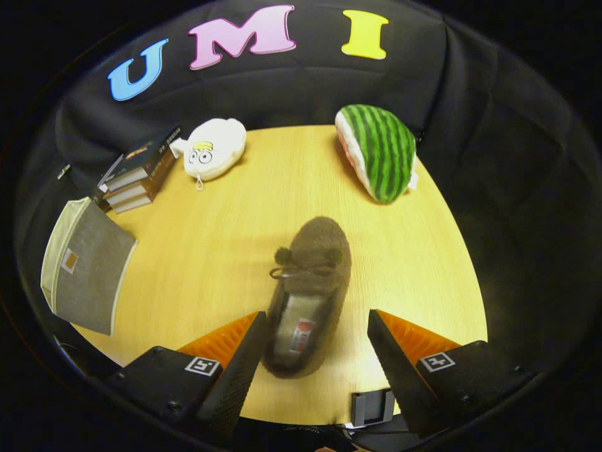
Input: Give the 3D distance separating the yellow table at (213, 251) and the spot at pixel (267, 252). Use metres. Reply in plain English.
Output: The distance separating the yellow table at (213, 251) and the spot at pixel (267, 252) is roughly 0.101 m.
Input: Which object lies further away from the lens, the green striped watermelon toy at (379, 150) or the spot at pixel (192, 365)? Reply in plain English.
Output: Comparing how far the green striped watermelon toy at (379, 150) and the spot at pixel (192, 365) are from the camera, the farther is the green striped watermelon toy at (379, 150).
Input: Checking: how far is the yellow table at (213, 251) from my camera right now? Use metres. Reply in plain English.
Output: The distance from the camera to the yellow table at (213, 251) comes out to 0.334 m.
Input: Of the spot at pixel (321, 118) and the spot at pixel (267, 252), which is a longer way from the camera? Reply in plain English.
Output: When the spot at pixel (321, 118) and the spot at pixel (267, 252) are compared by camera distance, the farther is the spot at pixel (321, 118).
